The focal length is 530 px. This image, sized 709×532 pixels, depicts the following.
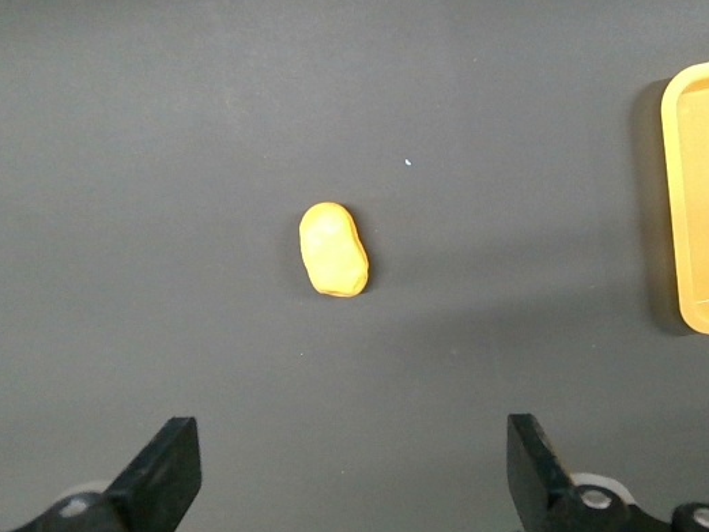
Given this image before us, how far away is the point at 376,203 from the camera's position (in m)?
0.520

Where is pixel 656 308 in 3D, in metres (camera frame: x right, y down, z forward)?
(0.314, 0.044, 0.529)

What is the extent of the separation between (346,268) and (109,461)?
1.150ft

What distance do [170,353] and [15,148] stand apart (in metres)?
0.249

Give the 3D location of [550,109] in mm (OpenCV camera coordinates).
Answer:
(188, -150, 490)

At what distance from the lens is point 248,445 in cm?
58.6

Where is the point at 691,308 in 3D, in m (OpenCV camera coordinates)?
(0.336, 0.042, 0.503)

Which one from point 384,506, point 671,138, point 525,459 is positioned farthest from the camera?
point 384,506

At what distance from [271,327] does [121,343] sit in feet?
0.519

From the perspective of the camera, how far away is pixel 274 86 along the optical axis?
0.500 meters

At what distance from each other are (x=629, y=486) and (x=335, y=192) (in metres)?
0.461

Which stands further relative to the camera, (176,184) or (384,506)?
(384,506)

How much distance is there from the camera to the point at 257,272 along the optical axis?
0.542m

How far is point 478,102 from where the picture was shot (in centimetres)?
49.3

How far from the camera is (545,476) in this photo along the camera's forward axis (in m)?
0.116

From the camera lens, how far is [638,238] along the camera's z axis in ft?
1.685

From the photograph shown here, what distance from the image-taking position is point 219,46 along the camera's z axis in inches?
19.45

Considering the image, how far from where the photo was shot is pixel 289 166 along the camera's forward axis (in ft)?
1.693

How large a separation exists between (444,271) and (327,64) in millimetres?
231

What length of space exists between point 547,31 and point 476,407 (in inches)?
15.16

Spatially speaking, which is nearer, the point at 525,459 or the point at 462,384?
the point at 525,459

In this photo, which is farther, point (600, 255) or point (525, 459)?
point (600, 255)

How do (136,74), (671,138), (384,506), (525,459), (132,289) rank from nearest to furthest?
(525,459) → (671,138) → (136,74) → (132,289) → (384,506)
